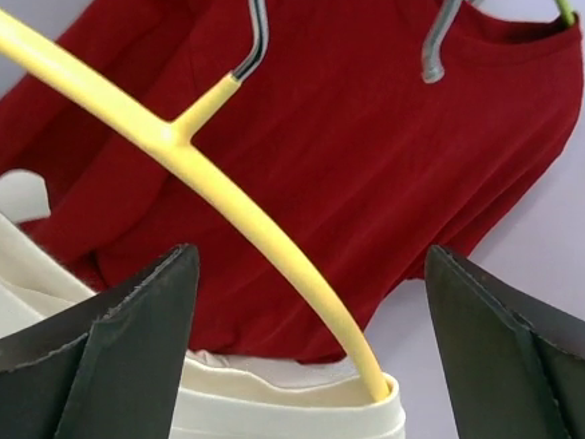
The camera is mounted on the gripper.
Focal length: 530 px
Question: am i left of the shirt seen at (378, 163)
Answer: yes

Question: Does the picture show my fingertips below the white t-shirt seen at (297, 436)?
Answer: No.

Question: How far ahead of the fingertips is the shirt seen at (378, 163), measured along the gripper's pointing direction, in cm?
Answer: Approximately 22.0 cm.

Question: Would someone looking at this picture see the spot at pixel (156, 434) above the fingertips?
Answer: No.

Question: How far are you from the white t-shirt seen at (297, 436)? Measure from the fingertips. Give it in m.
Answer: I'd put it at 0.089 m.

